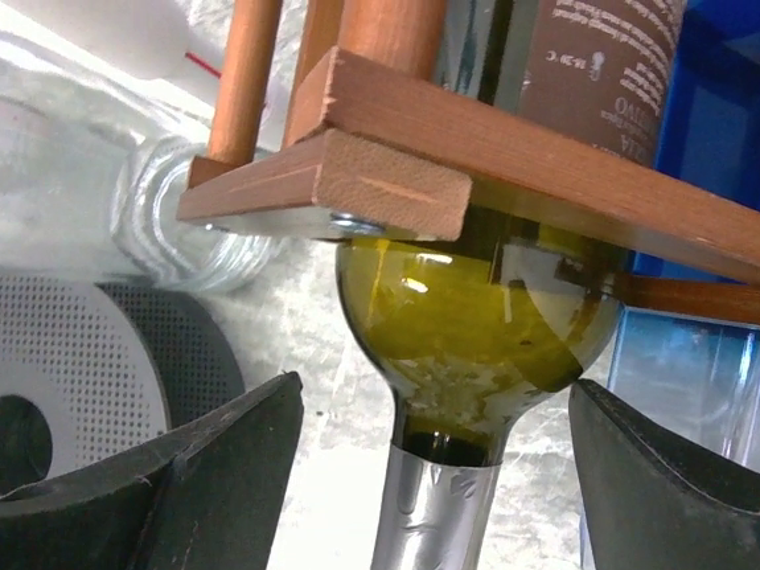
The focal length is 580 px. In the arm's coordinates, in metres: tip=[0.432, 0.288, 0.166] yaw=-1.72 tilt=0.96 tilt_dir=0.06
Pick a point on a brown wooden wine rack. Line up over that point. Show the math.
Brown wooden wine rack: at (399, 152)
Going straight down, the gripper lands at: (432, 386)
Gap right in the image ≈ 0.023 m (as if seen from straight overhead; perspective puts the point's pixel left of the landing spot)
Gap up in the image ≈ 0.033 m
Image right, in the arm's axes = (cos(yaw), sin(yaw)) = (cos(-1.72), sin(-1.72)) = (-0.149, -0.989)
Image up, in the arm's axes = (-sin(yaw), cos(yaw)) = (0.989, -0.149)
Move = gap right · image right + gap up · image up = 0.023 · (-0.149, -0.989) + 0.033 · (0.989, -0.149) = (0.029, -0.028) m
Goal = tip + move = (0.432, 0.288) + (0.029, -0.028) = (0.461, 0.260) m
Distance to move = √(0.029² + (-0.028)²) = 0.040 m
Lined up before moving (within 0.02 m)? 0.040 ≥ 0.02, so no
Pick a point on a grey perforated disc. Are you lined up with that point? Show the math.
Grey perforated disc: at (21, 336)
Going straight down, the gripper lands at: (432, 386)
Gap right in the image ≈ -0.249 m
Gap up in the image ≈ 0.015 m
Image right, in the arm's axes = (cos(yaw), sin(yaw)) = (cos(-1.72), sin(-1.72)) = (-0.149, -0.989)
Image up, in the arm's axes = (-sin(yaw), cos(yaw)) = (0.989, -0.149)
Move = gap right · image right + gap up · image up = -0.249 · (-0.149, -0.989) + 0.015 · (0.989, -0.149) = (0.052, 0.244) m
Goal = tip + move = (0.432, 0.288) + (0.052, 0.244) = (0.484, 0.532) m
Distance to move = √(0.052² + 0.244²) = 0.249 m
Lined up (within 0.02 m)? 0.249 ≥ 0.02, so no
